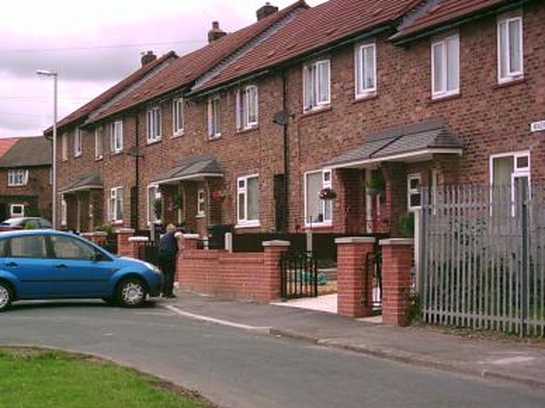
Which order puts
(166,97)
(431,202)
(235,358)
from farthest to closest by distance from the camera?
(166,97), (431,202), (235,358)

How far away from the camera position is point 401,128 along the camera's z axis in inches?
1039

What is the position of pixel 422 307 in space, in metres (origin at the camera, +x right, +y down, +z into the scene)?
(2.45, 1.70, 17.09)

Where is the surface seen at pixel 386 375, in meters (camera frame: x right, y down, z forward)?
(1.36, 2.04, 12.39)

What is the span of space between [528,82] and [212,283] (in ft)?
28.1

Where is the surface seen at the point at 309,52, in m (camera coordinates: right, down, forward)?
(1.09, -4.43, 30.66)

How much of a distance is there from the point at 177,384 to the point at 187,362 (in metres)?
2.06

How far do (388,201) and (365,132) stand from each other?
2249 mm

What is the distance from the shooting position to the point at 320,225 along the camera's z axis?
1192 inches

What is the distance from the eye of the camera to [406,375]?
12434mm

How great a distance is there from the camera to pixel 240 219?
118ft

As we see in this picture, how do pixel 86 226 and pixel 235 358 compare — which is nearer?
pixel 235 358

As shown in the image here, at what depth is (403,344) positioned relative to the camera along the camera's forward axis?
1482cm

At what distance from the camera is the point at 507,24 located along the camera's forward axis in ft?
74.5

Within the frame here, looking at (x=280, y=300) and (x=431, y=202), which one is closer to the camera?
(x=431, y=202)

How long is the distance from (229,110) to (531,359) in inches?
994

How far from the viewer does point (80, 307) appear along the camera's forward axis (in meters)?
21.5

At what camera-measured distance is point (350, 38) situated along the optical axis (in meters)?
28.6

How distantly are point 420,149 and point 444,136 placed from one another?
794mm

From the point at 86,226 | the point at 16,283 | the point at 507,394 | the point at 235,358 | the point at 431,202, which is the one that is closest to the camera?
the point at 507,394

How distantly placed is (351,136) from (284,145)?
4.29 meters

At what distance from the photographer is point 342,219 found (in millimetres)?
28923

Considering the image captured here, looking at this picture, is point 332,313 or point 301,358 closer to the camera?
point 301,358
